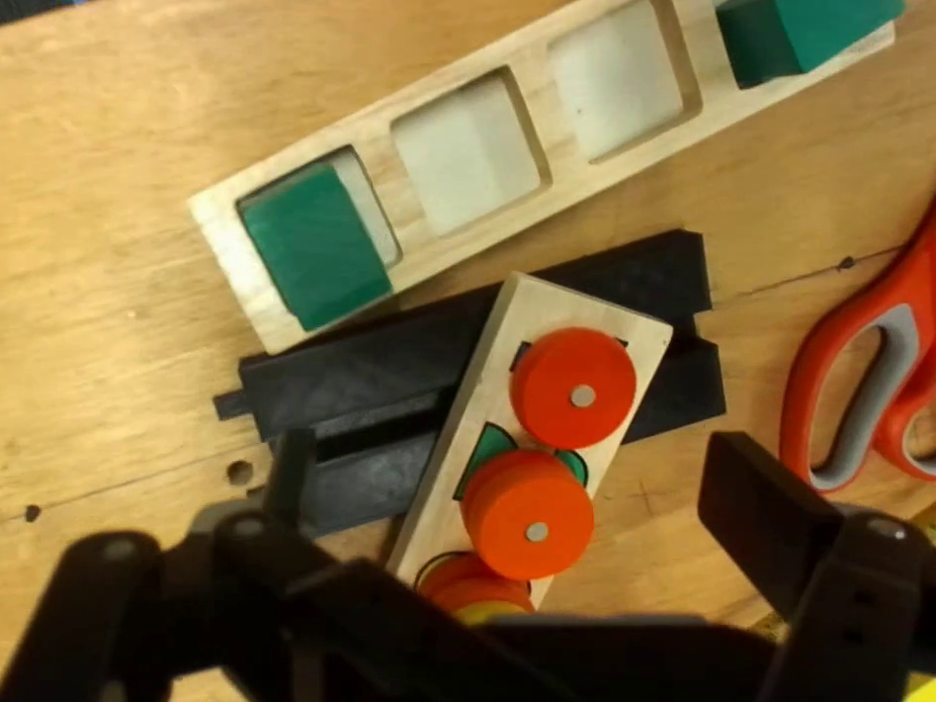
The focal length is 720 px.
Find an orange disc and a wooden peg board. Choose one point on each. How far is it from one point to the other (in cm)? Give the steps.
Orange disc: at (529, 515), depth ≈ 21.2 cm
Wooden peg board: at (551, 307), depth ≈ 21.4 cm
Offset across the image ≈ 6.1 cm
Depth offset = 21.4 − 21.2 = 0.2 cm
Straight-line distance = √(offset across the image² + depth offset²) = √(6.1² + 0.2²) = 6.1 cm
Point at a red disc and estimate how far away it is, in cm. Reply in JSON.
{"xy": [567, 380], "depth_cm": 20.9}
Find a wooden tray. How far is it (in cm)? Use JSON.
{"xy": [551, 115], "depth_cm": 21.9}
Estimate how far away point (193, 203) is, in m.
0.212
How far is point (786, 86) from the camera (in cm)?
22.1
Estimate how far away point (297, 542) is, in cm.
11.1
